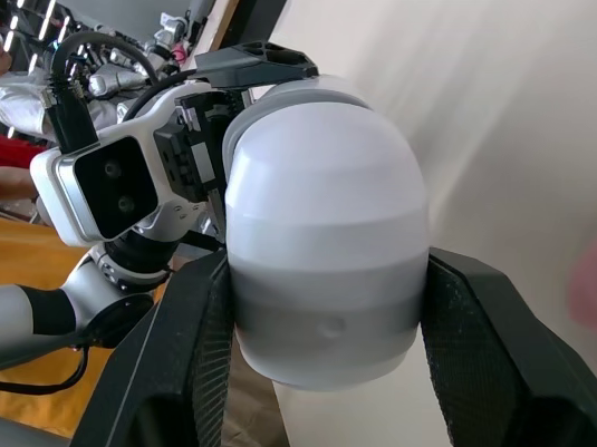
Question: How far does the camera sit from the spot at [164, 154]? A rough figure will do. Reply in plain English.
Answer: It's 21cm away.

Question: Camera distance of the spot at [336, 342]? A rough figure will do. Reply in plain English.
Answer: The camera is 8cm from the spot at [336, 342].

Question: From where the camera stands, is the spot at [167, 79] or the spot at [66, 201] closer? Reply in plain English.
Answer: The nearer one is the spot at [66, 201].

